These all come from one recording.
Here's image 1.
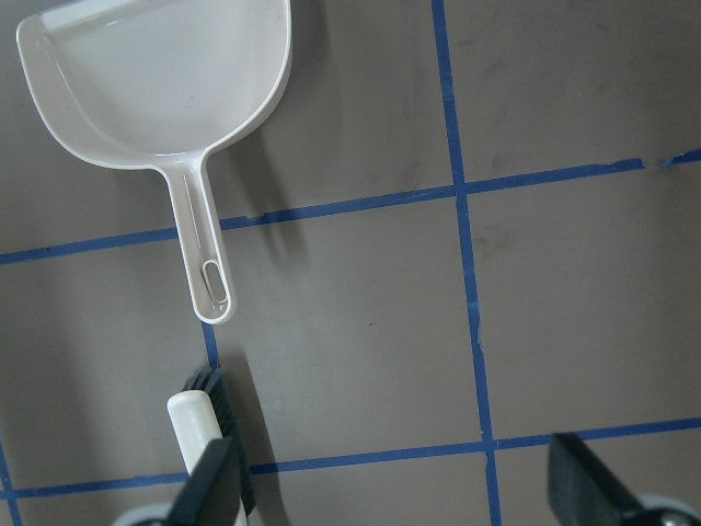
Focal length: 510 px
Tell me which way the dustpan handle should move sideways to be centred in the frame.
Right
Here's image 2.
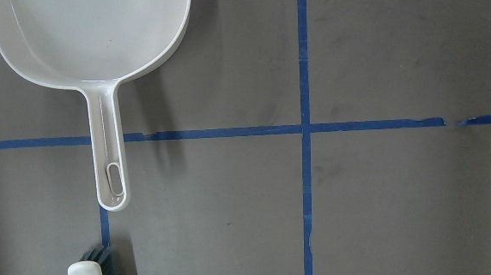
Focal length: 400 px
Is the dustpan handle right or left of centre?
Left
